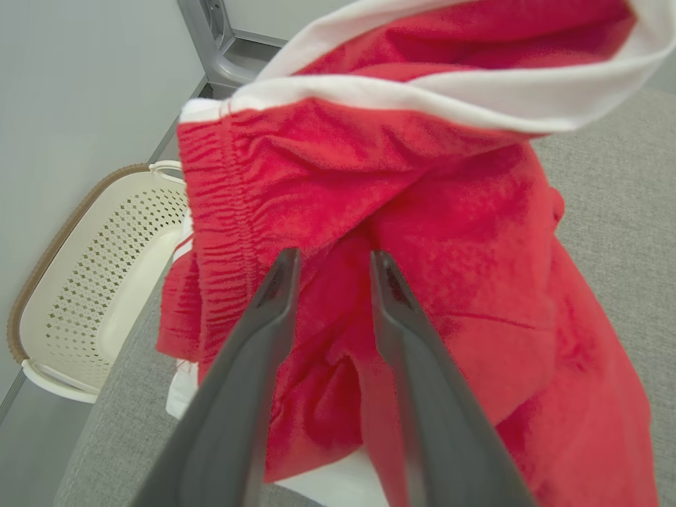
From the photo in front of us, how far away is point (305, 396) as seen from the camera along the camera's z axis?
5.02 inches

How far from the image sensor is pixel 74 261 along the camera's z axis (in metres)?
0.45

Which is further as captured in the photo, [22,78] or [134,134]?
[134,134]

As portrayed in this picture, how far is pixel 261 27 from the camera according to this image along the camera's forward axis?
68.5 cm

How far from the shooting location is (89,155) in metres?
0.44

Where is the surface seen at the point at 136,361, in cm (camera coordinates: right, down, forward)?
(-11.8, 6.3, 19.6)

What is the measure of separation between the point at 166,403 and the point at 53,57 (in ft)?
1.36

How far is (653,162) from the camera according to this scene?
242mm

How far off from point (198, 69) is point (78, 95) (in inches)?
10.69

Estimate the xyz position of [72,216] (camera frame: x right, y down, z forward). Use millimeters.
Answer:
(-355, -49, 437)

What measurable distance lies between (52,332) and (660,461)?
0.59 m

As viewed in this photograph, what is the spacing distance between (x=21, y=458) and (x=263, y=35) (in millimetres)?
824

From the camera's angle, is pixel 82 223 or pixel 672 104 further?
pixel 82 223

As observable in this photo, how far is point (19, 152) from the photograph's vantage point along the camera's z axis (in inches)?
13.80

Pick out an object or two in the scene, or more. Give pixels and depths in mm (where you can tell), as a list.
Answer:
- cream perforated basket (99, 282): 480 mm
- red garment (437, 233)

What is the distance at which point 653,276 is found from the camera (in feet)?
0.67

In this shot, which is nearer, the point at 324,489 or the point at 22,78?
the point at 324,489

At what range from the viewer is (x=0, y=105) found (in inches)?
12.50
